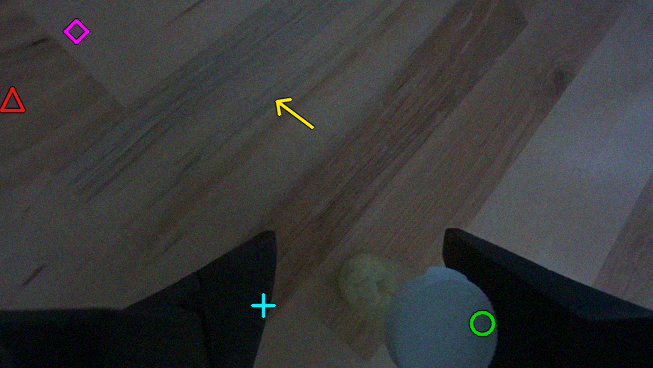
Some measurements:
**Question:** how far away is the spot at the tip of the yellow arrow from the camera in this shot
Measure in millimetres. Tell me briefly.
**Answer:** About 128 mm from the camera.

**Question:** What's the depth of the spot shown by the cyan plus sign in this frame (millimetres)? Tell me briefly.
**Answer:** The depth is 90 mm.

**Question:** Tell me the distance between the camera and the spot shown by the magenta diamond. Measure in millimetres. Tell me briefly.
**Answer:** Roughly 106 mm.

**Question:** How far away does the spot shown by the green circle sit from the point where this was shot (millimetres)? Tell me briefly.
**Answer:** 67 mm from the camera.

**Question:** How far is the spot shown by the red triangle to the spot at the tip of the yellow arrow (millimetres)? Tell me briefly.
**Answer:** Close to 81 mm.

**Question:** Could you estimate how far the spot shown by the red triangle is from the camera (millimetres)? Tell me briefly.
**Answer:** I'd say 99 mm.

